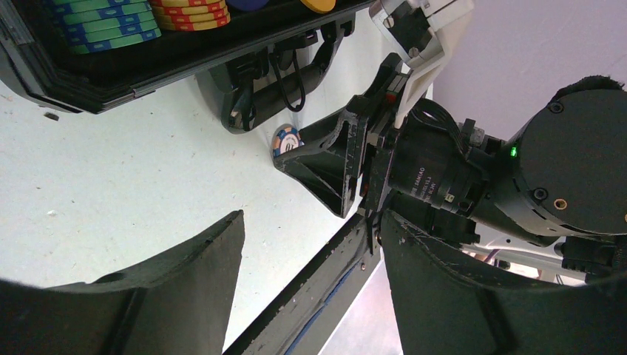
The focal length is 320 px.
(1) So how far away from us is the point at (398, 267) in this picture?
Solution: It's roughly 11.8 cm from the lens.
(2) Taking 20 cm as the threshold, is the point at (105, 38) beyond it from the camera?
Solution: no
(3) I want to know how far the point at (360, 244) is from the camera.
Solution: 47.4 cm or so.
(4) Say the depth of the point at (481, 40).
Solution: 63.6 cm.
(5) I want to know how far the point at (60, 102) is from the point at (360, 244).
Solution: Around 41.5 cm.
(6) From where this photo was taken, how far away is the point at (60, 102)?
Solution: Looks like 11.0 cm.
